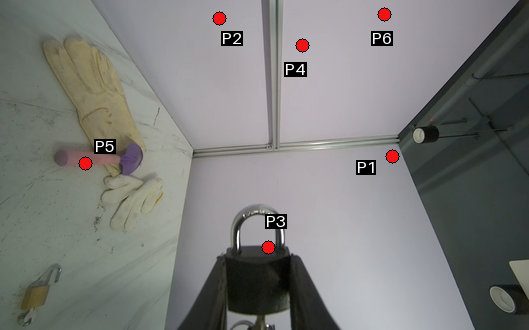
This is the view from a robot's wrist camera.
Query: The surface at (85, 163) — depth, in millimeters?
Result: 332 millimetres
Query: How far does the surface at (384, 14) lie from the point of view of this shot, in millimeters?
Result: 435 millimetres
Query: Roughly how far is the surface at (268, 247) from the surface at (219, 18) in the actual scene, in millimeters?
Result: 508 millimetres
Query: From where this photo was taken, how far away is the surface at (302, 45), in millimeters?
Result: 487 millimetres
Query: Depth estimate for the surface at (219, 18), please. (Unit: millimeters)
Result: 441 millimetres
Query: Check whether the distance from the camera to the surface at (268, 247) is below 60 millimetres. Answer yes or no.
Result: no
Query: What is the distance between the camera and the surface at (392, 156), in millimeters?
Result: 826 millimetres
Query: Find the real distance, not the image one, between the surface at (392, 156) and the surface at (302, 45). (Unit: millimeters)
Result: 642 millimetres
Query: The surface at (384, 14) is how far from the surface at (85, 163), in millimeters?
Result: 693 millimetres
